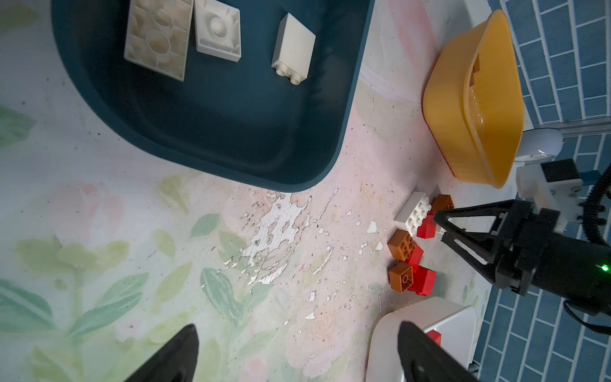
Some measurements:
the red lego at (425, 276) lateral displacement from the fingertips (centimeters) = right: 20.7
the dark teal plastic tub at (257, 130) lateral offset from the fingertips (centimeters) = left: 3.7
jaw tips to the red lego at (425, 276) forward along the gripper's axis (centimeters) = 19.9
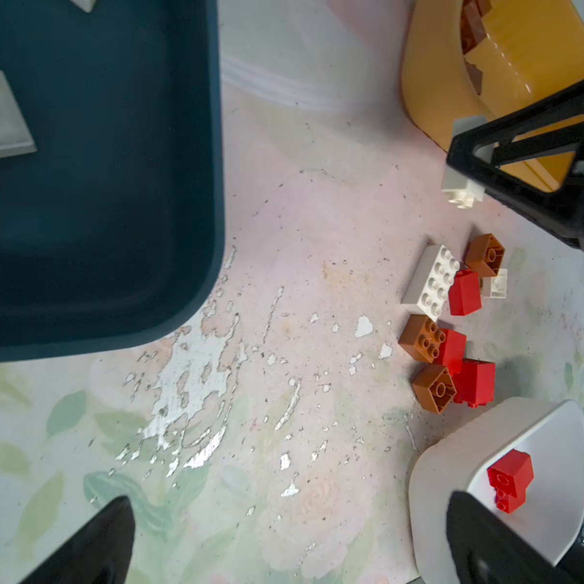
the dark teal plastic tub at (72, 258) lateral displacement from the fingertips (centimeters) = left: 12.0
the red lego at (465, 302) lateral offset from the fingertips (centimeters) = right: 18.1
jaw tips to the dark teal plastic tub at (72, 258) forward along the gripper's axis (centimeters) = 11.1
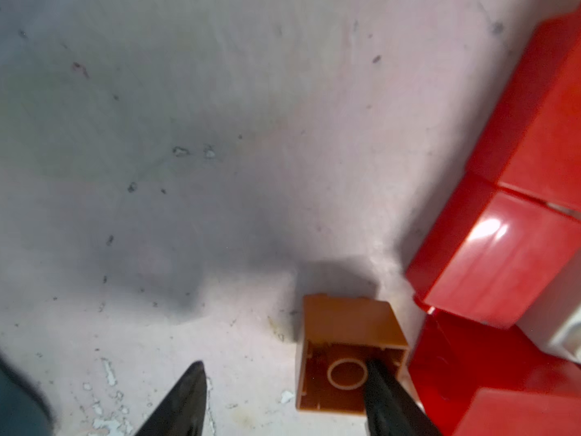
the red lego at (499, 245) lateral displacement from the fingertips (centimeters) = right: 6.1
